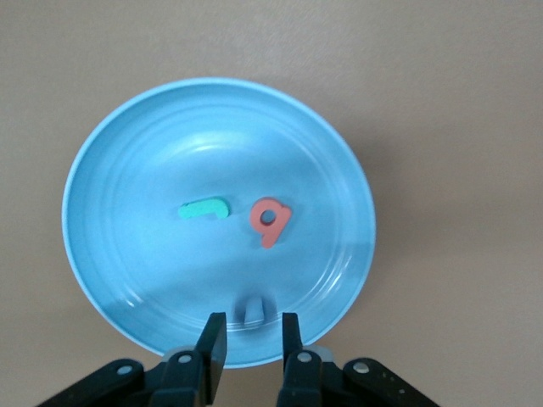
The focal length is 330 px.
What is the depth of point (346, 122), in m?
0.214
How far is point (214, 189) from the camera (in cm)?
21.9
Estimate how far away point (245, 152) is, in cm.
21.2
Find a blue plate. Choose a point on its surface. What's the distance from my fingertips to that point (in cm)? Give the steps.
Where the fingertips would meet: at (253, 331), depth ≈ 16.4 cm
Blue plate: at (153, 153), depth ≈ 21.0 cm
Ahead = object depth − fingertip depth = 21.0 − 16.4 = 4.6 cm
Right of the fingertips ≈ -6.7 cm
Down from the fingertips ≈ -9.7 cm
Total distance = √(ahead² + right² + down²) = √(4.6² + (-6.7)² + (-9.7)²) = 12.7 cm
